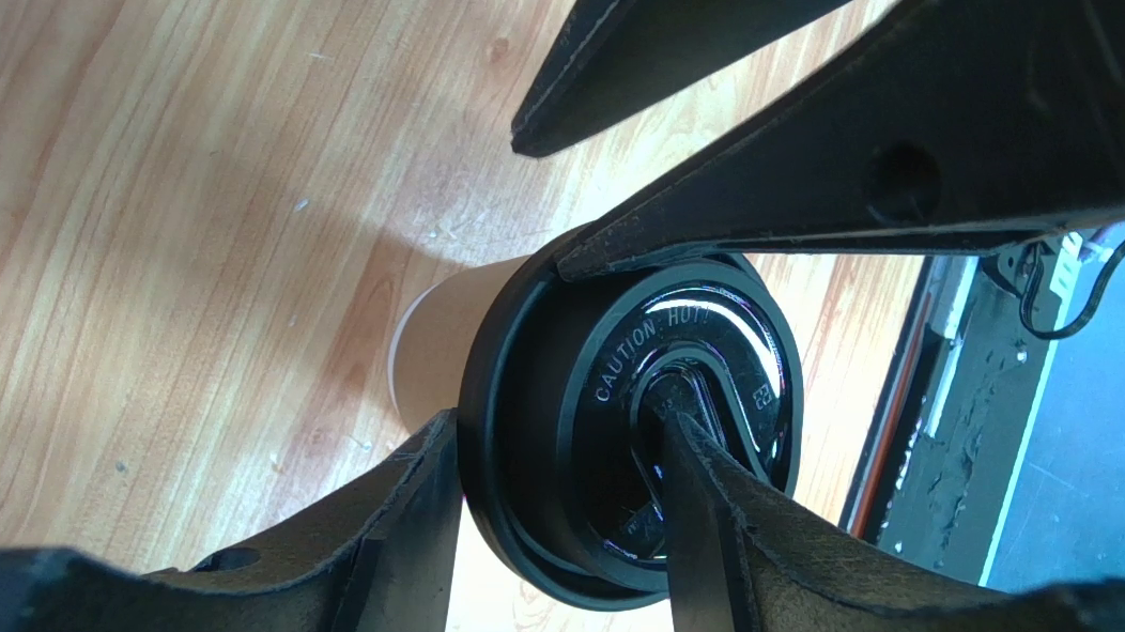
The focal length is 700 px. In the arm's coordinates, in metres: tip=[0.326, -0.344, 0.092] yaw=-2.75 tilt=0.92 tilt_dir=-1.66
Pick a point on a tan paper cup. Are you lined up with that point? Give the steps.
Tan paper cup: pixel (436, 345)
Where the gripper would land if it went straight down: (561, 435)
Offset right in the image ≈ -0.011 m
Offset up in the image ≈ 0.015 m
Image right, in the arm's axes = (cos(yaw), sin(yaw)) = (cos(-2.75), sin(-2.75)) = (-0.924, -0.382)
Image up, in the arm's axes = (-sin(yaw), cos(yaw)) = (0.382, -0.924)
Move = offset right × image right + offset up × image up = -0.011 × (-0.924, -0.382) + 0.015 × (0.382, -0.924) = (0.016, -0.010) m
New position = tip + move = (0.326, -0.344) + (0.016, -0.010) = (0.342, -0.354) m
Length of the move = √(0.016² + (-0.010)²) = 0.019 m
Lined up (within 0.02 m)? 0.019 < 0.02, so yes
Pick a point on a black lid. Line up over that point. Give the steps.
Black lid: pixel (626, 420)
Where the gripper would land if it went straight down: (561, 435)
Offset right in the image ≈ 0.005 m
Offset up in the image ≈ 0.006 m
Image right, in the arm's axes = (cos(yaw), sin(yaw)) = (cos(-2.75), sin(-2.75)) = (-0.924, -0.382)
Image up, in the arm's axes = (-sin(yaw), cos(yaw)) = (0.382, -0.924)
Move = offset right × image right + offset up × image up = 0.005 × (-0.924, -0.382) + 0.006 × (0.382, -0.924) = (-0.002, -0.007) m
New position = tip + move = (0.326, -0.344) + (-0.002, -0.007) = (0.324, -0.351) m
Length of the move = √((-0.002)² + (-0.007)²) = 0.007 m
Already lined up (within 0.02 m)? 0.007 < 0.02, so yes
